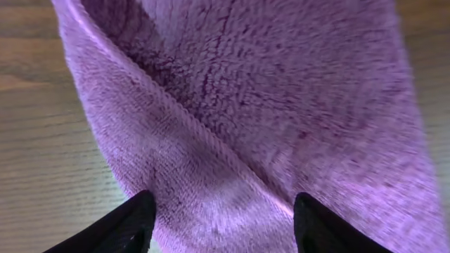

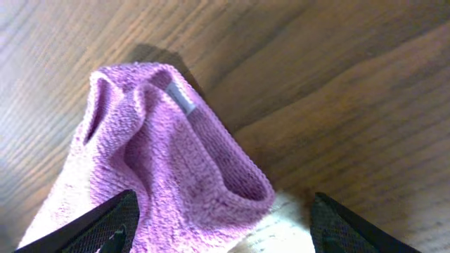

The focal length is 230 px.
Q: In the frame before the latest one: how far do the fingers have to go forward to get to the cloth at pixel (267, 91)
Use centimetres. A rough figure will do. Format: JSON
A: {"answer_cm": 4}
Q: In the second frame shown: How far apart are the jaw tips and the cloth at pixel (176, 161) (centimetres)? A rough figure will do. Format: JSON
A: {"answer_cm": 3}
